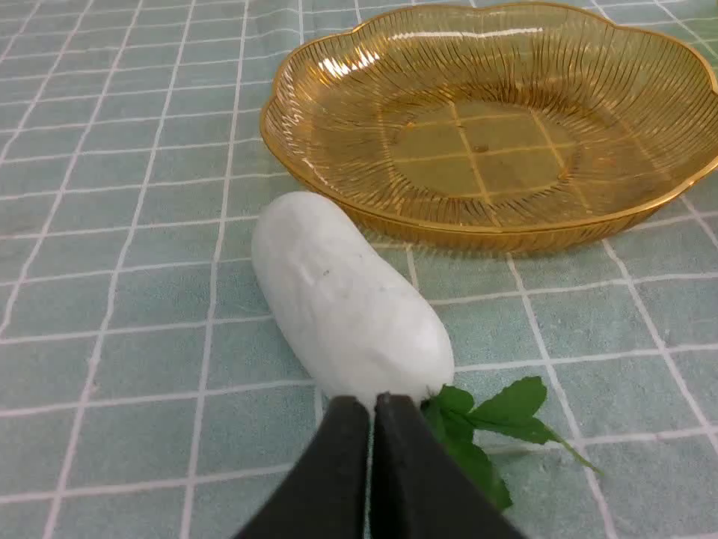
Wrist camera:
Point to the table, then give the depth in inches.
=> [61, 299], 12.6 in
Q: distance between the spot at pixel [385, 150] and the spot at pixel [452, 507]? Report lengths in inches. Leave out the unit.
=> 13.2
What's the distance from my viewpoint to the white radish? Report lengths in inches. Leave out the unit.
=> 9.3
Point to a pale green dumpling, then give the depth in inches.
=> no pale green dumpling in this image
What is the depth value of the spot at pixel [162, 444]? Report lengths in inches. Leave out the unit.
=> 10.1
